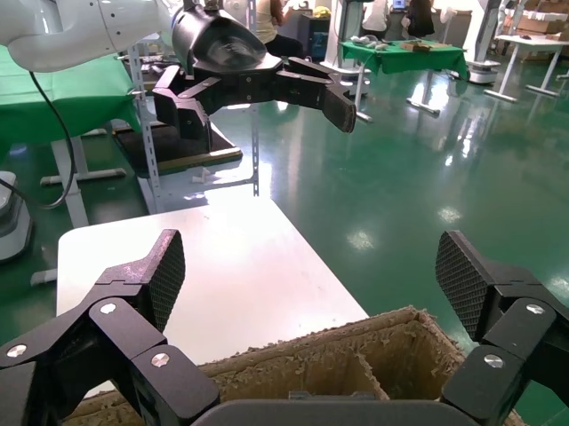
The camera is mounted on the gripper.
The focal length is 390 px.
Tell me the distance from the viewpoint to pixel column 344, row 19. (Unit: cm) About 445.0 cm
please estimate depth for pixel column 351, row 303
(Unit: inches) About 32.9 in
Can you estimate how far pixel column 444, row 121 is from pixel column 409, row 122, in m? About 0.386 m
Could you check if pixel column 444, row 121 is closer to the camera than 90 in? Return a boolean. False
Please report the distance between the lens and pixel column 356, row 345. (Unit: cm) About 42.7 cm
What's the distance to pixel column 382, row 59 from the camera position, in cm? About 356.9 cm
